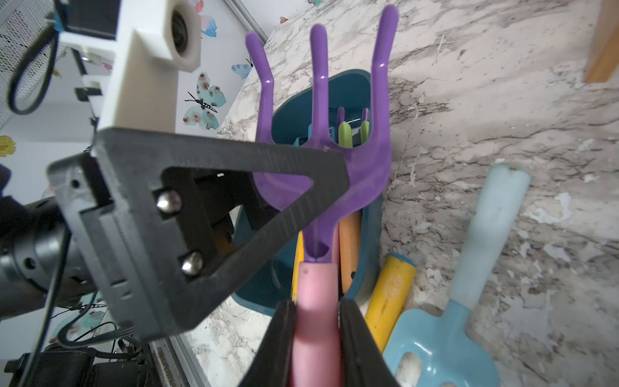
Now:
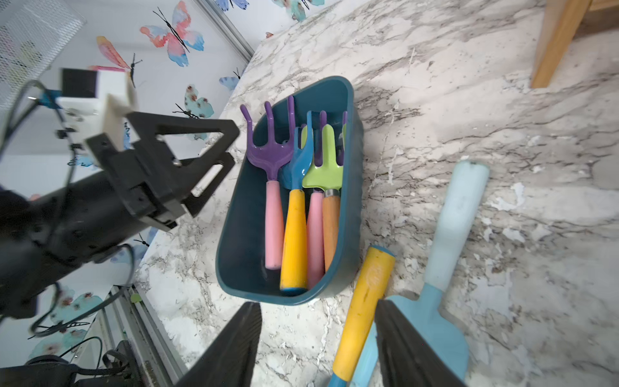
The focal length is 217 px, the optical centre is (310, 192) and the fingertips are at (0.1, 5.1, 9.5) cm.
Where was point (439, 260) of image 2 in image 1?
[468, 275]
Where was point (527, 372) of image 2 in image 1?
out of view
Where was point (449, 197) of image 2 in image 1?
[483, 206]
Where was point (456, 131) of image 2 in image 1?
[490, 130]
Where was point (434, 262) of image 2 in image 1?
[462, 276]
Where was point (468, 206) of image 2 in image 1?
[505, 217]
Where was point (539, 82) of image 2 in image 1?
[596, 75]
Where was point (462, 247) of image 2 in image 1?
[495, 262]
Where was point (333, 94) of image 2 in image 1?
[352, 85]
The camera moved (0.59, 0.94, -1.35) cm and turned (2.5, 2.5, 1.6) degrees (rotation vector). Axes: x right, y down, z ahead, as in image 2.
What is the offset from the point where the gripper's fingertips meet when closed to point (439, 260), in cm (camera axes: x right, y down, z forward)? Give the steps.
Same point in image 1: (468, 275)
Lens distortion: small
Without the rotation = (468, 275) rotated by (-2.5, -2.5, -1.6) degrees = (459, 279)
Parallax in x = 459 − 439 = 20 px
Pixels from centre = 459 − 310 = 149 px
Depth = (focal length × move right − pixels from centre × move ahead) / parallax = (217 × 0.59 − 149 × (-1.35)) / 20 = (128.03 − (-201.15)) / 20 = 329.18 / 20 = 16.5 cm
Right of the camera ≈ 9.8 cm
Down from the camera ≈ 4.8 cm
From the fingertips = (right, down, depth) − fingertips = (9.8, 4.8, 16.5) − (0.1, 5.1, 9.5) = (9.7, -0.3, 7.0) cm
Between the fingers? no
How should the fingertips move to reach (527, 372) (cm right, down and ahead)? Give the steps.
Same point in image 1: out of view, so can't triangulate
Depth ≈ 13.4 cm
Right of the camera ≈ 13.4 cm
Down from the camera ≈ 10.5 cm
From the fingertips = (right, down, depth) − fingertips = (13.4, 10.5, 13.4) − (0.1, 5.1, 9.5) = (13.3, 5.4, 3.9) cm
Between the fingers? no
